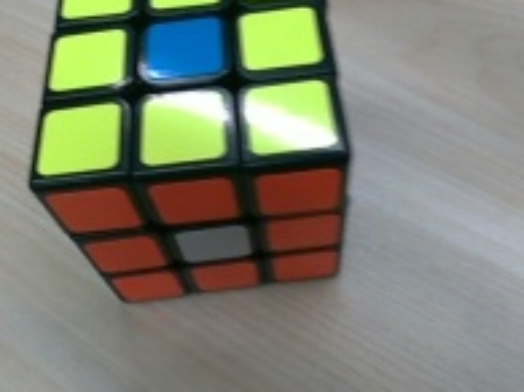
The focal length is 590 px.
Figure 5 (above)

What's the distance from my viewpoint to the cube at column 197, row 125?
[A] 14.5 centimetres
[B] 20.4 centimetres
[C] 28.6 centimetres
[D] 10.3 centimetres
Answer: [D]
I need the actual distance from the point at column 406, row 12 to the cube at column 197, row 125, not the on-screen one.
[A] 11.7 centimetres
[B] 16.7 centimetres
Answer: [A]
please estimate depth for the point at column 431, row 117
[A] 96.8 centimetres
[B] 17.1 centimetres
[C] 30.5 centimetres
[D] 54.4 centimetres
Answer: [B]
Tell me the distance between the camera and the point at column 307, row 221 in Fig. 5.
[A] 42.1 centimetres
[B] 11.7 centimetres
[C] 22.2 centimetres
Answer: [B]
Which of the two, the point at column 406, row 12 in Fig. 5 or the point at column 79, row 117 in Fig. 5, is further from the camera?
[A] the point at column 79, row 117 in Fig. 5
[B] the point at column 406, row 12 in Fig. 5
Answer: [B]
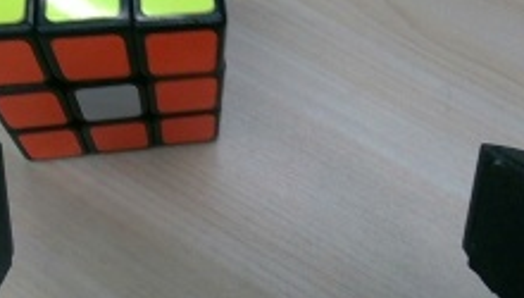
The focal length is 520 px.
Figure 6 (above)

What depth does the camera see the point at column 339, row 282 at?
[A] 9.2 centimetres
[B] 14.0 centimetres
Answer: [B]
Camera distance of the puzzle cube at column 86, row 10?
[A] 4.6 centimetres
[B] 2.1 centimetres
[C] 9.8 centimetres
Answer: [C]
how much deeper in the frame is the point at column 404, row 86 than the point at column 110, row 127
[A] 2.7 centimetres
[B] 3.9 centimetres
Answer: [B]
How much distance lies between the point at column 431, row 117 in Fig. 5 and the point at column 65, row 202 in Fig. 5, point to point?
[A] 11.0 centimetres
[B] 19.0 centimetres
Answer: [A]
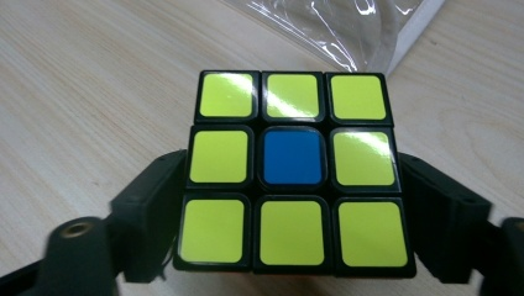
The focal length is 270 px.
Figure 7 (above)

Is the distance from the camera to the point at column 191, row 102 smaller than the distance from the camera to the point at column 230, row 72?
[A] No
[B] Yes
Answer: [A]
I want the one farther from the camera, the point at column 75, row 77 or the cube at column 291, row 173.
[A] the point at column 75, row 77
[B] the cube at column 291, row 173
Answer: [A]
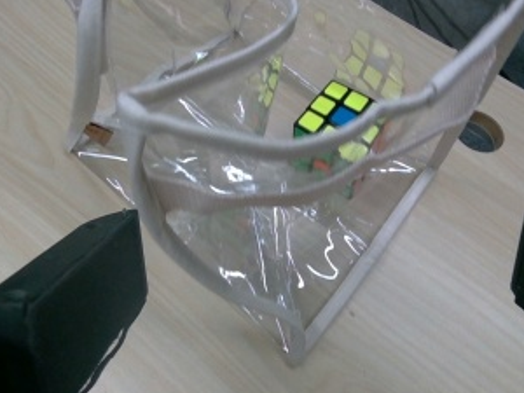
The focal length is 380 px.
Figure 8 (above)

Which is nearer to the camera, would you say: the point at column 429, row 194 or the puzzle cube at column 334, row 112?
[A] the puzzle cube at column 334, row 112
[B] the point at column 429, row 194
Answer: [A]
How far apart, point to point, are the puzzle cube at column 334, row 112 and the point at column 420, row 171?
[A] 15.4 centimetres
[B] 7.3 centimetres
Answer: [A]
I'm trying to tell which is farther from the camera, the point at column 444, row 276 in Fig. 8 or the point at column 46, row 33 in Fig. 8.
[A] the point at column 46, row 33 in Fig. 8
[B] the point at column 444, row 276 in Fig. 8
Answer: [A]
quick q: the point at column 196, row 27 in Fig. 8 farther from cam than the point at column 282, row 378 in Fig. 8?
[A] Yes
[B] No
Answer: [A]
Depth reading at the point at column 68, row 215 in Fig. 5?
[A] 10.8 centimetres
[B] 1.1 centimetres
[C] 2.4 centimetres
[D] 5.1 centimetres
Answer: [A]
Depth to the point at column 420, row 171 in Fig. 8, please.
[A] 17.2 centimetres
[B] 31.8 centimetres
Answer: [B]
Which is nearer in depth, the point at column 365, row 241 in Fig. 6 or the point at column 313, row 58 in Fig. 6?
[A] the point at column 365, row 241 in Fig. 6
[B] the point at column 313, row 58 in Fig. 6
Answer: [A]
